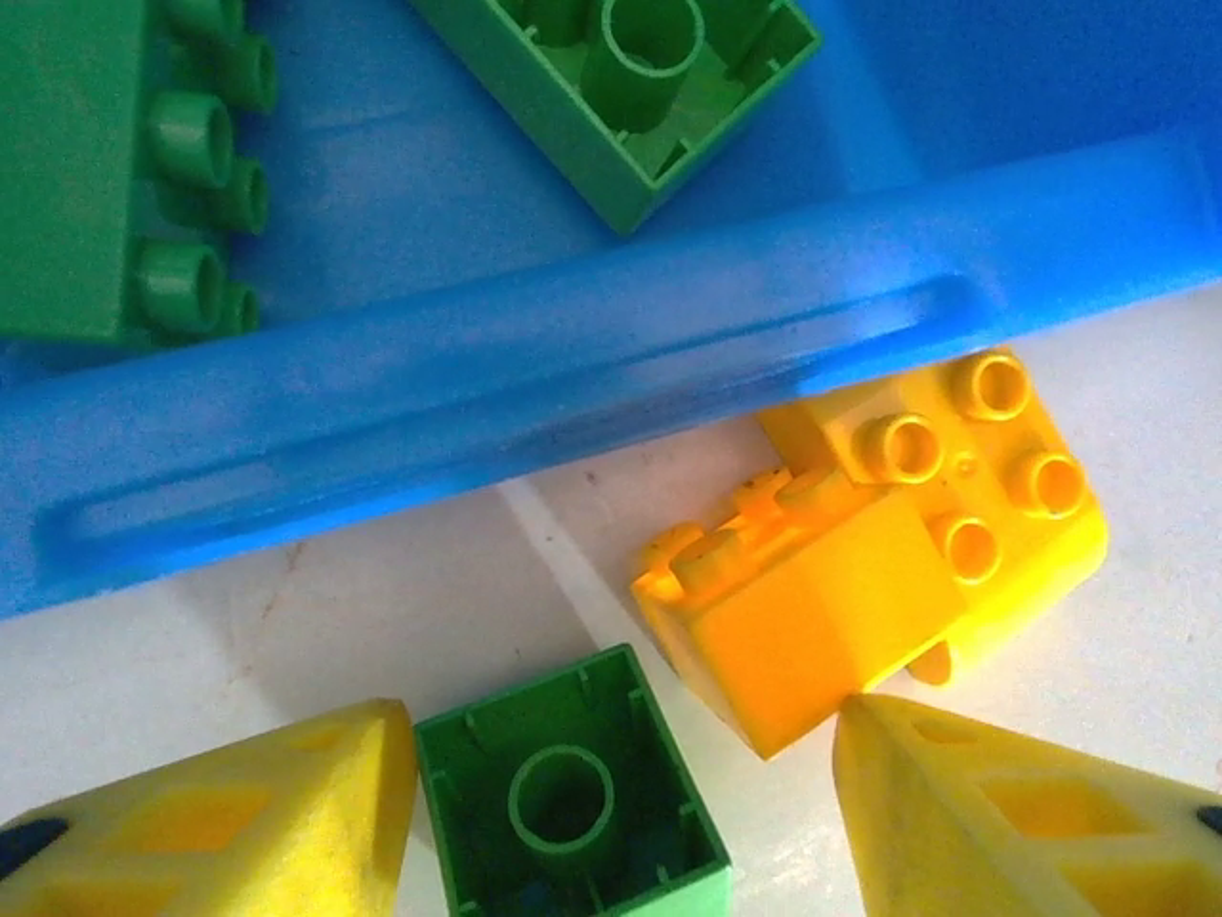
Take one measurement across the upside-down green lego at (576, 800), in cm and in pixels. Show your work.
Real size ≈ 3.1 cm
Edge pixels: (431, 830), (689, 777)
Apparent size = √((689 - 431)² + (830 - 777)²) = 263 px
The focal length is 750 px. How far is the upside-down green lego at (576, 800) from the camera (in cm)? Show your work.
Distance = focal length × real size / apparent size = 750 × 3.1 / 263 = 8.8 cm
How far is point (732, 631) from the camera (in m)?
0.092
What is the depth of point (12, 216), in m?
0.070
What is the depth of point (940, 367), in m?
0.102
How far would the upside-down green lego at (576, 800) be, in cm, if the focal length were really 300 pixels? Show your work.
Distance = focal length × real size / apparent size = 300 × 3.1 / 263 = 3.5 cm
